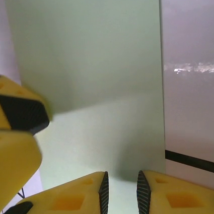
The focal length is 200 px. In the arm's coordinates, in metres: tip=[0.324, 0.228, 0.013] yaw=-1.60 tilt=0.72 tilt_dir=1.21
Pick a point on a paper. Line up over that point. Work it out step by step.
Paper: pixel (90, 60)
Going straight down, the gripper lands at: (132, 175)
Offset right in the picture ≈ -0.023 m
Offset up in the picture ≈ 0.054 m
Picture right, in the arm's axes = (cos(yaw), sin(yaw)) = (cos(-1.60), sin(-1.60)) = (-0.029, -1.000)
Picture up, in the arm's axes = (-sin(yaw), cos(yaw)) = (1.000, -0.029)
Move = offset right × picture right + offset up × picture up = -0.023 × (-0.029, -1.000) + 0.054 × (1.000, -0.029) = (0.055, 0.021) m
Goal = tip + move = (0.324, 0.228) + (0.055, 0.021) = (0.379, 0.249) m
Length of the move = √(0.055² + 0.021²) = 0.059 m
Lined up already (within 0.02 m)? 0.059 ≥ 0.02, so no
